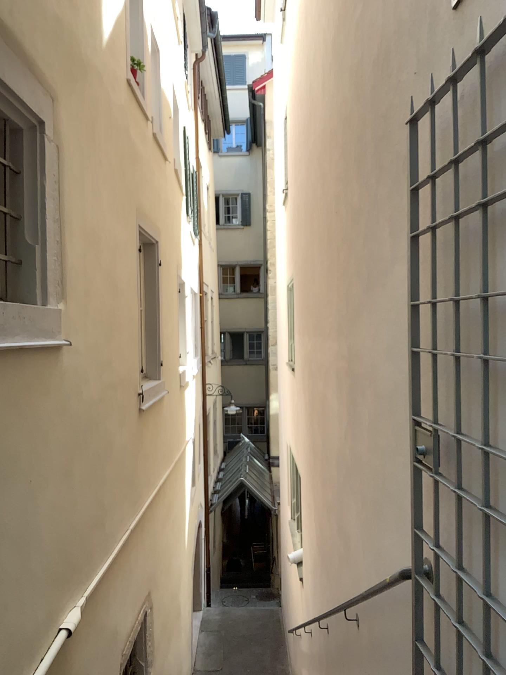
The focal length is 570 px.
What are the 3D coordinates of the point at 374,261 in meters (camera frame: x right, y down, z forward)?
(0.59, -0.37, 2.81)

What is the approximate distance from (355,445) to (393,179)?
163 centimetres

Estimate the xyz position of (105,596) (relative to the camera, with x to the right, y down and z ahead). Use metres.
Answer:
(-1.01, 1.77, 3.88)

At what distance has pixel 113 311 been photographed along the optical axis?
166 inches

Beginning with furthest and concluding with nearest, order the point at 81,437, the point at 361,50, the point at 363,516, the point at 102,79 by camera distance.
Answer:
the point at 102,79, the point at 81,437, the point at 363,516, the point at 361,50

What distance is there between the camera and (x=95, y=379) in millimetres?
3707

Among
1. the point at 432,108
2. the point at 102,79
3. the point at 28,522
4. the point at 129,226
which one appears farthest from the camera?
the point at 129,226

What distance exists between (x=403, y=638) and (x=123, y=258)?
3.28 m

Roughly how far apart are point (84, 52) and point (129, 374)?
2408 millimetres

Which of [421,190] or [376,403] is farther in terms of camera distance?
[376,403]

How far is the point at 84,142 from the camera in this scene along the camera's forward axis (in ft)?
11.7

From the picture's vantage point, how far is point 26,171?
2.84 metres

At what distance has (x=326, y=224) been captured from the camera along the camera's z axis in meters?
4.27

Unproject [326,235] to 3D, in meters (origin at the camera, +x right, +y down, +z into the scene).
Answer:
(0.55, -0.76, 4.28)

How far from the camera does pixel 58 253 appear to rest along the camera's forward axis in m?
3.04

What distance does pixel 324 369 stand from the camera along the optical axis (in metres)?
4.29

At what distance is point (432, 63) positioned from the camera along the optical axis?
71.8 inches

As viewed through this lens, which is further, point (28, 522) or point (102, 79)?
point (102, 79)

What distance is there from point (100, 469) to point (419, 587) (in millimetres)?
2506

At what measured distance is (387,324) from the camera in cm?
247

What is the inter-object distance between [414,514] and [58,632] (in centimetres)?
215

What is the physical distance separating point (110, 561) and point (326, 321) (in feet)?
7.59

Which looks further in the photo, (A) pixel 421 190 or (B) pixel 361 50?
(B) pixel 361 50
